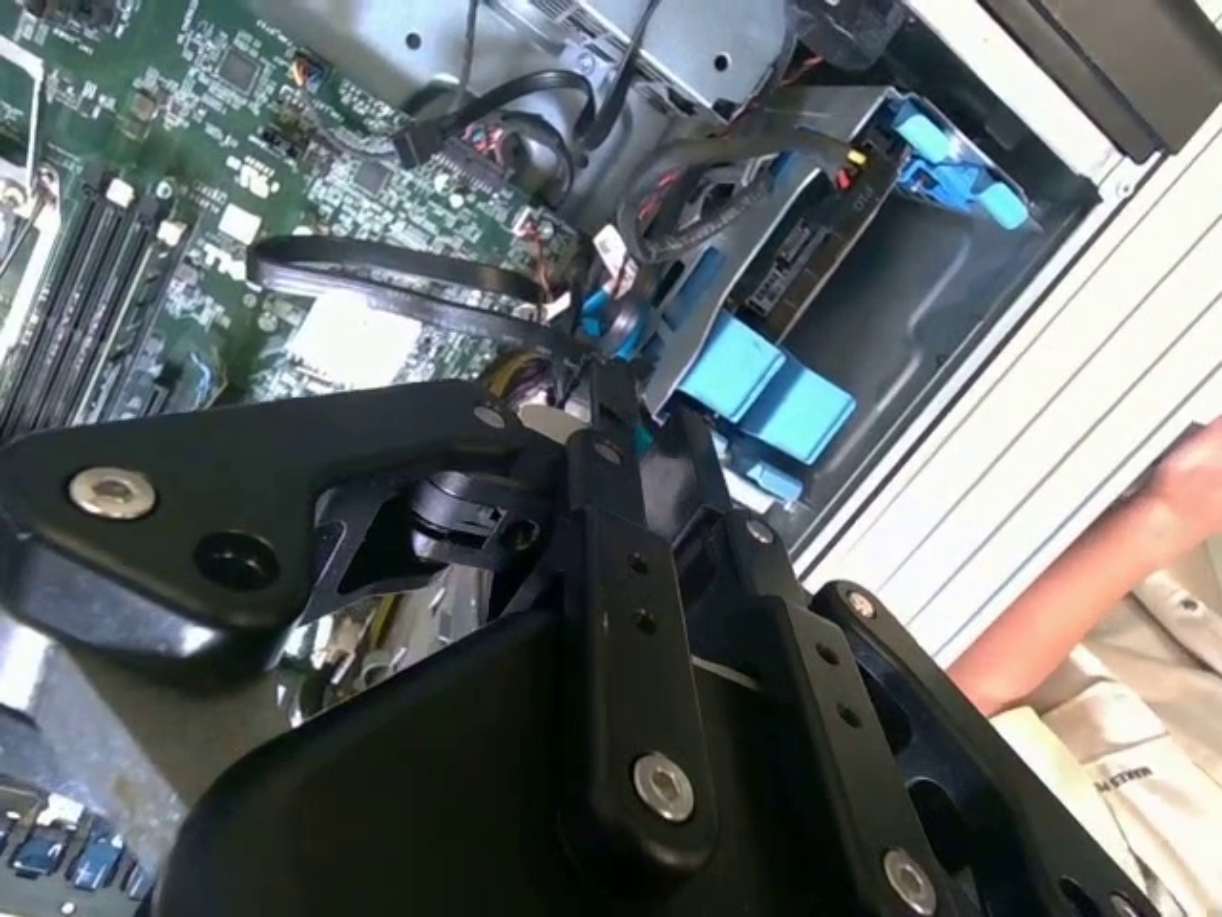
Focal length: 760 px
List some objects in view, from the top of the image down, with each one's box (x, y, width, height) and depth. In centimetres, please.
- green motherboard: [0, 0, 573, 428], 29.0 cm
- black cable: [577, 0, 86, 151], 24.3 cm
- black cable: [437, 69, 161, 69], 29.7 cm
- blue plastic latch: [892, 101, 139, 130], 23.0 cm
- black cable: [498, 111, 79, 99], 30.5 cm
- black cable: [567, 237, 29, 101], 32.9 cm
- black cable: [250, 264, 340, 99], 17.4 cm
- blue plastic latch: [680, 313, 105, 111], 22.5 cm
- blue plastic latch: [741, 357, 114, 109], 23.5 cm
- blue plastic latch: [745, 460, 59, 42], 24.1 cm

